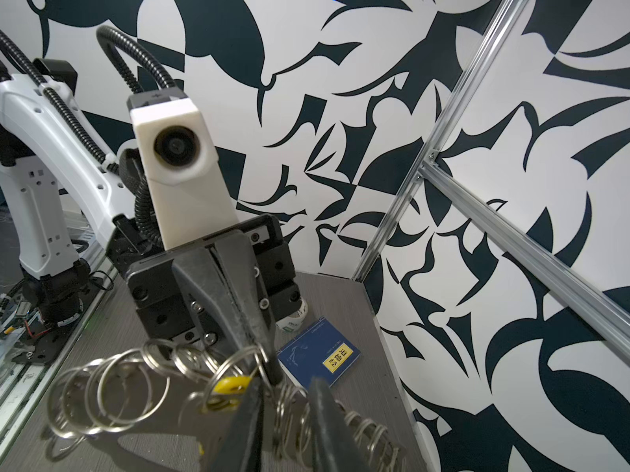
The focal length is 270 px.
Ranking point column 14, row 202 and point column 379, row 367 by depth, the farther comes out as point column 379, row 367.
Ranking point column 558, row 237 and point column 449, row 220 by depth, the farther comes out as point column 449, row 220.
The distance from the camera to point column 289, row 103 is 644mm.
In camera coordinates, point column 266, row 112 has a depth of 645mm.
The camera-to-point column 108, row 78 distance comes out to 551mm.
